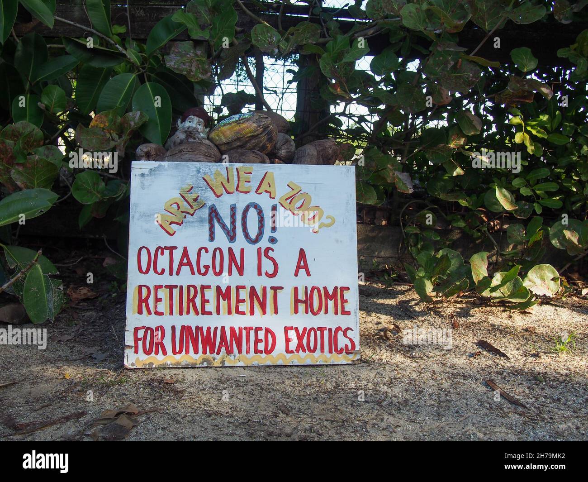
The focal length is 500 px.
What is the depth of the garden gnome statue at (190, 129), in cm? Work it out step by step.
Edges: (167, 139), (206, 139)
True span ≈ 21.0 cm
Span in the image = 206 - 167 = 39 px
Depth = focal length * true span / span in the image = 500 * 21.0 / 39 = 269.2 cm
